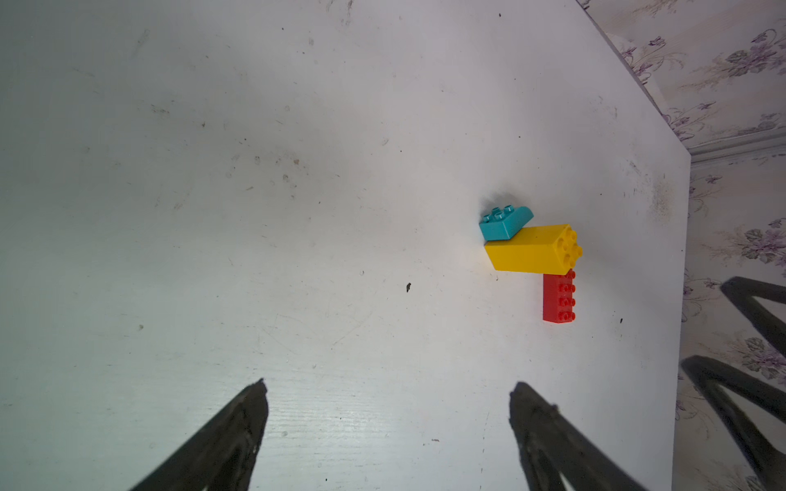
Not the length, the width: how wide is the yellow block? Use millimetres. A rough figure will do. Use a full sentence.
Answer: From the image, the width of the yellow block is estimated at 42 millimeters.
How far away from the viewer does the yellow block sit? Use millimetres. A rough figure will do. Use a full sentence.
Answer: The range from the camera to the yellow block is 249 millimeters.
